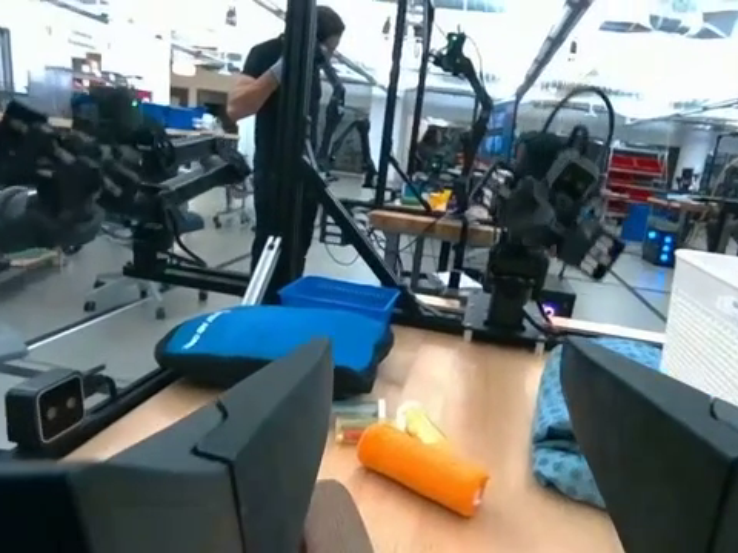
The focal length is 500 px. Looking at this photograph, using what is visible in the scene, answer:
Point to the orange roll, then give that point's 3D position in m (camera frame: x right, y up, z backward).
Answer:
(422, 467), at (0.042, -0.149, -0.385)

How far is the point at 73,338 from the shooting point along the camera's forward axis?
8.560 ft

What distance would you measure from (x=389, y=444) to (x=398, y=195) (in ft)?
6.512

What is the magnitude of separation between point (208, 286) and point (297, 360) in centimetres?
81.2

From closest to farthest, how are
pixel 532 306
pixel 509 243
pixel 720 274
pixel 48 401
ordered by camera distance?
pixel 720 274 < pixel 48 401 < pixel 509 243 < pixel 532 306

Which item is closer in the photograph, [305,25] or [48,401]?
[48,401]

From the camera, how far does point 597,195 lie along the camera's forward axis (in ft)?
1.819

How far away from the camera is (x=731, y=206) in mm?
4641

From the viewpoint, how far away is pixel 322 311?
0.610m

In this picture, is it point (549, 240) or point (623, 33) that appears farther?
point (623, 33)

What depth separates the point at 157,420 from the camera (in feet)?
1.543

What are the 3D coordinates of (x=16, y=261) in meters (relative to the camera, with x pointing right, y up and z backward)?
(-2.169, 0.090, -3.229)

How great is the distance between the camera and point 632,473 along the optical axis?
0.253ft

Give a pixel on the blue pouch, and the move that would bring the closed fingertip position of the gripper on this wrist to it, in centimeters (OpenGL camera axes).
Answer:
(271,341), offset (-12.0, -5.0, -42.2)

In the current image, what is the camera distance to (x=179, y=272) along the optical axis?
0.880 m

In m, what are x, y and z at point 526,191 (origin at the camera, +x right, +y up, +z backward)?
(0.174, 0.094, -0.537)

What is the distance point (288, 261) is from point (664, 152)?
5455 millimetres

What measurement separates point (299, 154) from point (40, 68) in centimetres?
421.1

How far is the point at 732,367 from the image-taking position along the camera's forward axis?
240 mm
